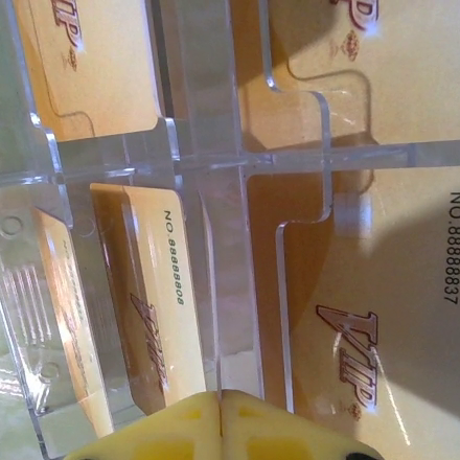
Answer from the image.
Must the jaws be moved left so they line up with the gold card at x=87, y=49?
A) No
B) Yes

B)

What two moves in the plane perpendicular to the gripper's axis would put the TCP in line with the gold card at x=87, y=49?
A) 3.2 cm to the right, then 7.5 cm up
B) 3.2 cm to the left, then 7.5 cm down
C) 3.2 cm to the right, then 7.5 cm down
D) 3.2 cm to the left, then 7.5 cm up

D)

